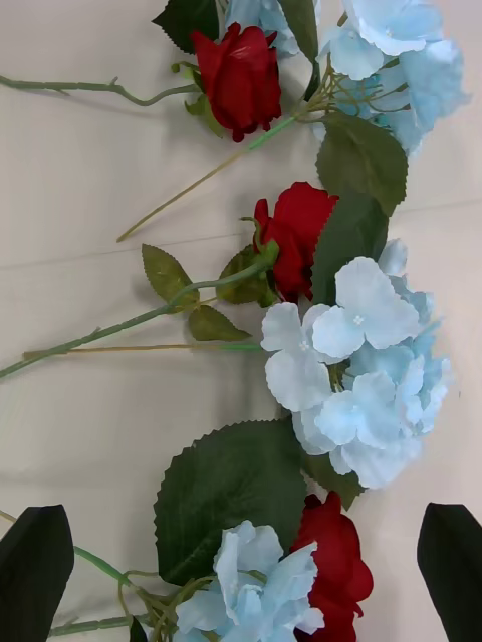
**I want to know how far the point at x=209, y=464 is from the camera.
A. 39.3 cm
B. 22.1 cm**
B. 22.1 cm

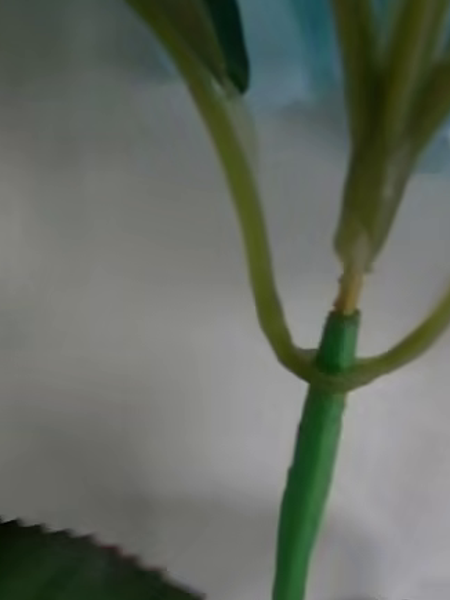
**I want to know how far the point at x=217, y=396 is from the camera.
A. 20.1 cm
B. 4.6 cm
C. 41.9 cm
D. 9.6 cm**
D. 9.6 cm

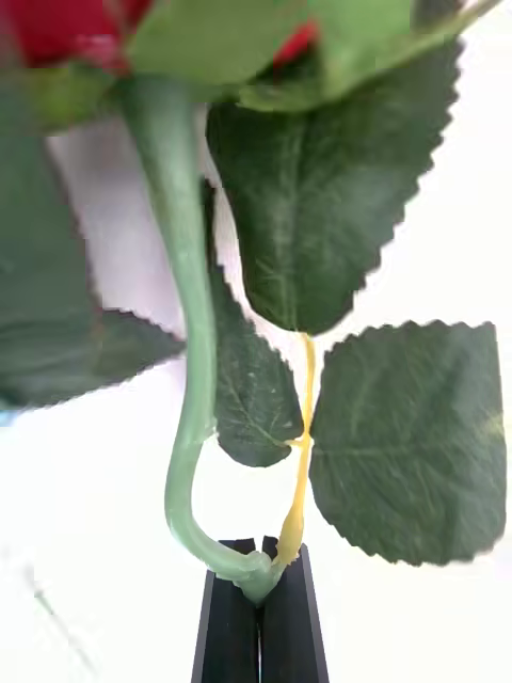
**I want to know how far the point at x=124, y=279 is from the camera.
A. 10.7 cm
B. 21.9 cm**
A. 10.7 cm

